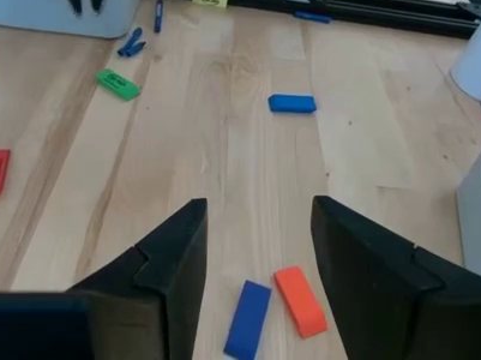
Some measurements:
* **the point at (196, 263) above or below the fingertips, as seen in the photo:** Below
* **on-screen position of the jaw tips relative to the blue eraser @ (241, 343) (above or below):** Above
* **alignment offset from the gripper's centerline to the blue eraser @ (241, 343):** Right: 0.1in; down: 5.9in
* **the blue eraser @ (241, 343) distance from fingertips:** 6.9in
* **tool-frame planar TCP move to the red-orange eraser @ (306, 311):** Right: 1.9in; down: 5.6in
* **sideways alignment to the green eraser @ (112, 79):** Left: 5.0in
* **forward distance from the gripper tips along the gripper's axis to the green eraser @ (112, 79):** 12.4in
